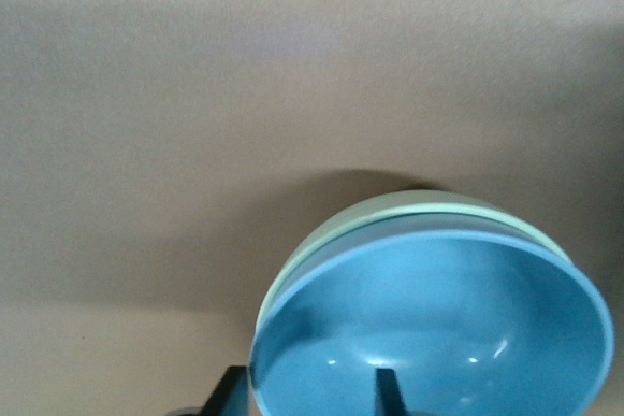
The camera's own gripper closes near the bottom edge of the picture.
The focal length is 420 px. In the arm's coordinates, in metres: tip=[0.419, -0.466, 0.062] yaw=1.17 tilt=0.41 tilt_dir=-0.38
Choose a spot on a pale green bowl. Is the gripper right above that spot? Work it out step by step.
Pale green bowl: pixel (344, 226)
Where the gripper would land: (312, 349)
Gap right in the picture: about 0.015 m
Gap up in the picture: about 0.070 m
Picture right, in the arm's axes = (cos(yaw), sin(yaw)) = (cos(1.17), sin(1.17)) = (0.390, 0.921)
Picture up, in the arm's axes = (-sin(yaw), cos(yaw)) = (-0.921, 0.390)
Move = gap right * picture right + gap up * picture up = 0.015 * (0.390, 0.921) + 0.070 * (-0.921, 0.390) = (-0.059, 0.041) m
Goal = tip + move = (0.419, -0.466) + (-0.059, 0.041) = (0.360, -0.425) m
Distance to move = sqrt((-0.059)^2 + 0.041^2) = 0.072 m
Lined up (within 0.02 m)? 0.072 >= 0.02, so no
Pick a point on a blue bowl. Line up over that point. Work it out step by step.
Blue bowl: pixel (440, 339)
Where the gripper would land: (312, 349)
Gap right in the picture: about 0.062 m
Gap up in the picture: about -0.005 m (measured in the arm's xy plane; from this camera angle, the point appears above the landing spot)
Picture right, in the arm's axes = (cos(yaw), sin(yaw)) = (cos(1.17), sin(1.17)) = (0.390, 0.921)
Picture up, in the arm's axes = (-sin(yaw), cos(yaw)) = (-0.921, 0.390)
Move = gap right * picture right + gap up * picture up = 0.062 * (0.390, 0.921) + (-0.005) * (-0.921, 0.390) = (0.029, 0.055) m
Goal = tip + move = (0.419, -0.466) + (0.029, 0.055) = (0.448, -0.411) m
Distance to move = sqrt(0.029^2 + 0.055^2) = 0.062 m
Lined up before the move (within 0.02 m)? 0.062 >= 0.02, so no
